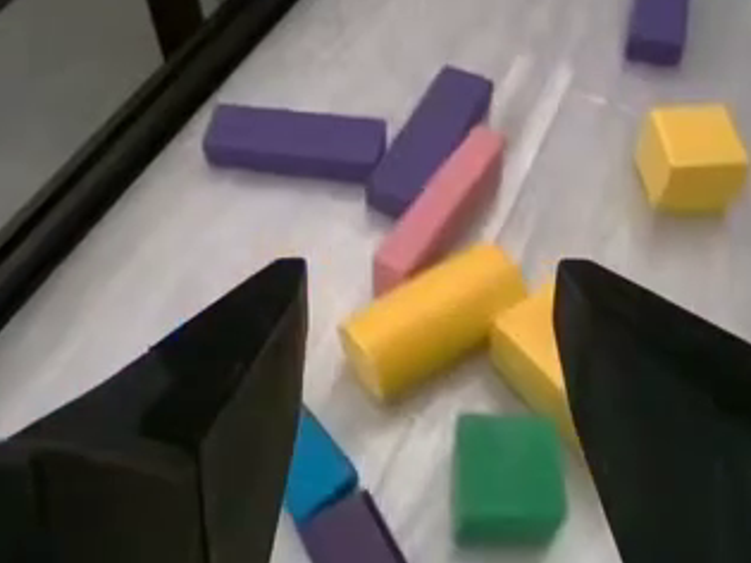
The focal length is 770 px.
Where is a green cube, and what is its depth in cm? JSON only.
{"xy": [509, 473], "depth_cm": 22.3}
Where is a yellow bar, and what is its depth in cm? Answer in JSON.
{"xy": [418, 328], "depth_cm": 25.6}
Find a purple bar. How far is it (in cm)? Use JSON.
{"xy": [456, 101], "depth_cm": 33.6}
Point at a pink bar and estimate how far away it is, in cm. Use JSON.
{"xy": [461, 187], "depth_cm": 29.6}
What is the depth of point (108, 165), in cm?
33.3
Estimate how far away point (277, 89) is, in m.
0.374
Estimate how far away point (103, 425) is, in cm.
6.3
